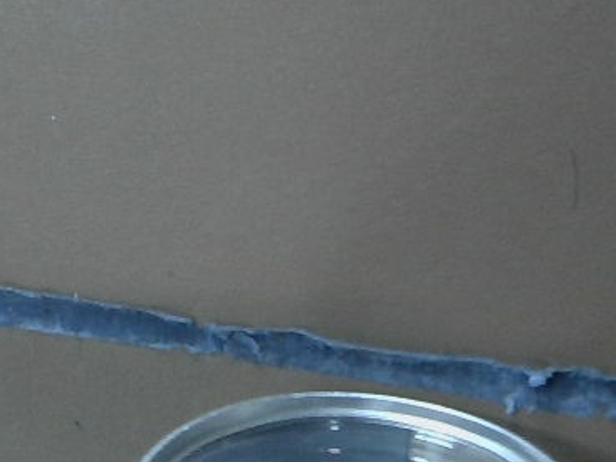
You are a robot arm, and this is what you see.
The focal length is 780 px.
depth of the point at [524, 326] (centimeters):
15.8
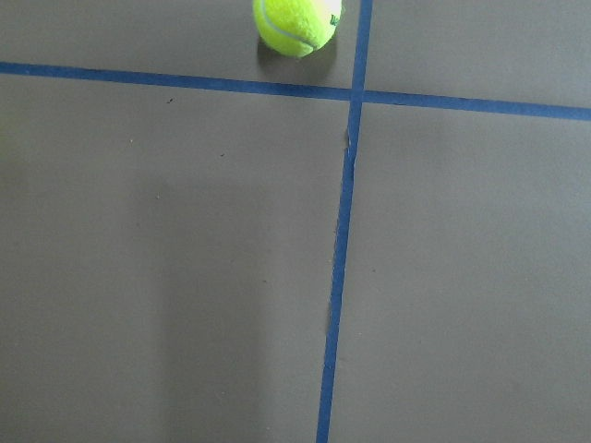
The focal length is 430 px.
depth of the point at [160, 316] (centimeters):
37.6
